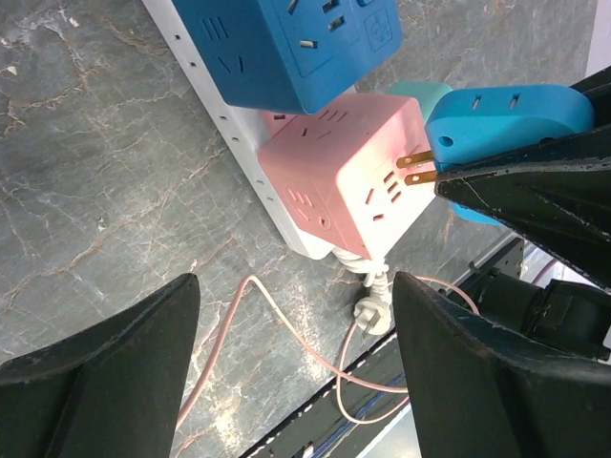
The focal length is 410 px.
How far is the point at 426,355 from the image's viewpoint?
10.9 cm

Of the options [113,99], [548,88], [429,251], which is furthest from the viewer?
[429,251]

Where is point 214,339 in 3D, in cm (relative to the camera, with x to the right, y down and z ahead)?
(-5.9, 7.1, 26.4)

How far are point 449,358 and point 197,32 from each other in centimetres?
14.8

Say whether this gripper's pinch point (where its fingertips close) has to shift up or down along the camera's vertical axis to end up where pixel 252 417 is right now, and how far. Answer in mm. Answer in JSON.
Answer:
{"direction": "down", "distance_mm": 122}

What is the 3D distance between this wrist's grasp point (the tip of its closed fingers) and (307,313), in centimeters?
17.4

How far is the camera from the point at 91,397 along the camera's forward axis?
0.229 feet

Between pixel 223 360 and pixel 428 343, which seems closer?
pixel 428 343

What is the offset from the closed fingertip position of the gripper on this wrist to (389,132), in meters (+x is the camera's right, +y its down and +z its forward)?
(0.041, -0.062, 0.033)

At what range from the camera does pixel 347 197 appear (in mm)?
175

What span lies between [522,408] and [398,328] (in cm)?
7.6

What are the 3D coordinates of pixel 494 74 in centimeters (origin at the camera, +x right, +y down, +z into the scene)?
(18.3, -15.0, 40.3)

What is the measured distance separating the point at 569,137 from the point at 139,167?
181 mm

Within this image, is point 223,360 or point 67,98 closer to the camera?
point 67,98

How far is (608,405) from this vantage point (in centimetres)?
4.8

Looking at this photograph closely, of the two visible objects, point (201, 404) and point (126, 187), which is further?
point (201, 404)

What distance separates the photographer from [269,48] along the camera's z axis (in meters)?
0.135

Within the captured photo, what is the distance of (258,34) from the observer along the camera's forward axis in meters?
0.135

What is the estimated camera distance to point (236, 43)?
15.0cm

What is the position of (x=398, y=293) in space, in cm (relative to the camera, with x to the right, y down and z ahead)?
(3.1, 2.1, 13.7)

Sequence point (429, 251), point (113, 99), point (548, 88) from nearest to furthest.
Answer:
point (548, 88) → point (113, 99) → point (429, 251)

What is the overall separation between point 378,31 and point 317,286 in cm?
19.8

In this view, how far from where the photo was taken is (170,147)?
210 mm

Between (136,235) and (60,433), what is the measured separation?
0.160 meters

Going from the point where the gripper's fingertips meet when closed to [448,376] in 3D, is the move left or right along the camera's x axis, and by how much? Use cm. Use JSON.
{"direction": "right", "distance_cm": 3.6}

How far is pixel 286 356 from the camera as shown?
31.5 centimetres

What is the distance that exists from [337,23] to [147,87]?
100mm
